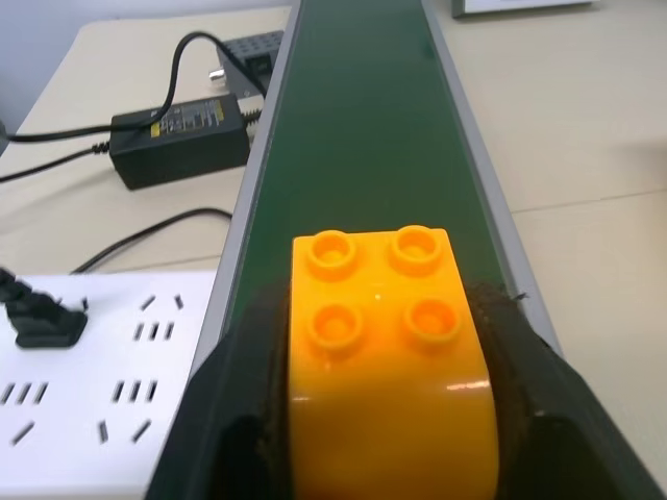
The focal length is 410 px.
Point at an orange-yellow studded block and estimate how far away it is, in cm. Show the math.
Position in the image: (388, 354)
Endpoints: (286, 368), (484, 361)
Apparent span = sqrt((484 - 286)^2 + (368 - 361)^2) = 198 px
Physical span: about 3.2 cm
Distance from the camera = focal length * physical span / apparent span = 410 * 3.2 / 198 = 6.6 cm
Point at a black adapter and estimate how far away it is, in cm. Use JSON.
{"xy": [178, 147], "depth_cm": 28.8}
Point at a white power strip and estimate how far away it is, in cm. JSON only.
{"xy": [83, 396], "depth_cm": 17.2}
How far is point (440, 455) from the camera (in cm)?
6.2
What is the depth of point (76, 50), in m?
0.467
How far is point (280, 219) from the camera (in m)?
0.158
